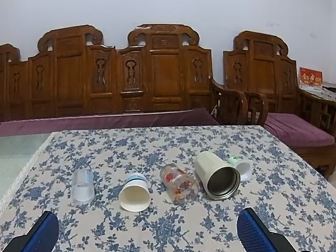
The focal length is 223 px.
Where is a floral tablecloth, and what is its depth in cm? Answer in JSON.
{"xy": [149, 250], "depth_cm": 38.5}
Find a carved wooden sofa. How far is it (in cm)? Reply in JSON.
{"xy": [113, 84], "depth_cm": 154.0}
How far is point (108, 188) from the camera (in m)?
0.573
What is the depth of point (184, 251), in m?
0.383
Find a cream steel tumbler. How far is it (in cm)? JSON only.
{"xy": [217, 175], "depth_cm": 53.7}
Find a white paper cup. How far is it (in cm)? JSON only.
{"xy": [134, 195], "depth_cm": 48.1}
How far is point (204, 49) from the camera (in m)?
1.499
